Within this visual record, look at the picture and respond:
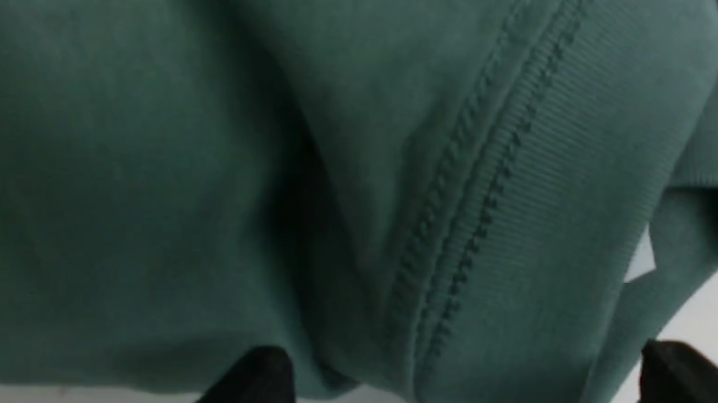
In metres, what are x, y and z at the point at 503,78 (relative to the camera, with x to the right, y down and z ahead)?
(0.018, -0.016, 0.105)

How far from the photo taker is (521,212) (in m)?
0.11

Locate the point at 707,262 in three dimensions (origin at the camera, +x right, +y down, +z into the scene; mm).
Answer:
(62, 11, 144)

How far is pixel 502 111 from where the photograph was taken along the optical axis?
4.14 inches

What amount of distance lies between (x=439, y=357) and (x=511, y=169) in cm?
2.8

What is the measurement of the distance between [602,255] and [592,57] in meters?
0.03

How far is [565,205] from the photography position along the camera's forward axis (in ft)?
0.36

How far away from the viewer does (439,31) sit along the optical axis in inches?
4.22

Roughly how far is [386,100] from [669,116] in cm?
3.8

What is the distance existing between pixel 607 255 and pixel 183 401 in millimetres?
99

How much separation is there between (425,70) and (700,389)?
5.2 centimetres

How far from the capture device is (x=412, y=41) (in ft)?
0.35

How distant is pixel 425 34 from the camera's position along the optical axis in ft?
0.35

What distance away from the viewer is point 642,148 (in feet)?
0.35

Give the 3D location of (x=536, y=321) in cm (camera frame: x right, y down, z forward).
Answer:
(2.5, 1.7, 11.4)

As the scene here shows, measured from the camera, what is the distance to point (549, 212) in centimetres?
11.0

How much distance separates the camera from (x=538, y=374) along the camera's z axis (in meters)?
0.12
